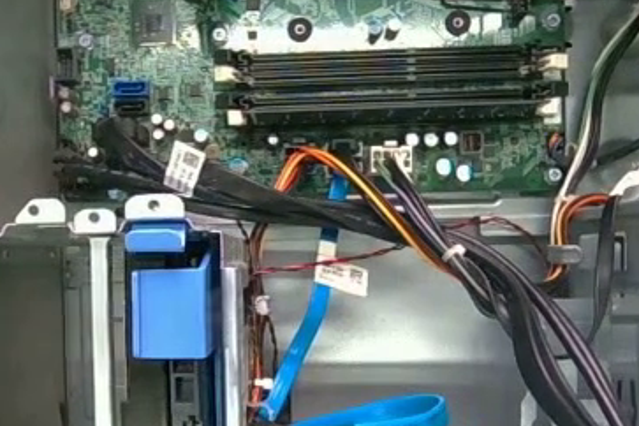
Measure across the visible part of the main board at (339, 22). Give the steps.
Real size ~ 24.7 cm
Edge pixels: (57, 22), (567, 22)
Size in pixels = 567 - 57 = 510 px
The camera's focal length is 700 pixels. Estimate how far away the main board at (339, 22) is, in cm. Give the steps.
Depth = focal length * real size / size in pixels = 700 * 24.7 / 510 = 33.9 cm
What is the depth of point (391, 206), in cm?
28.5
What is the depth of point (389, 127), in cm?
33.2
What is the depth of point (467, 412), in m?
0.356
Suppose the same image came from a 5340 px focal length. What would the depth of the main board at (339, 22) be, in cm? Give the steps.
Depth = focal length * real size / size in pixels = 5340 * 24.7 / 510 = 258.6 cm
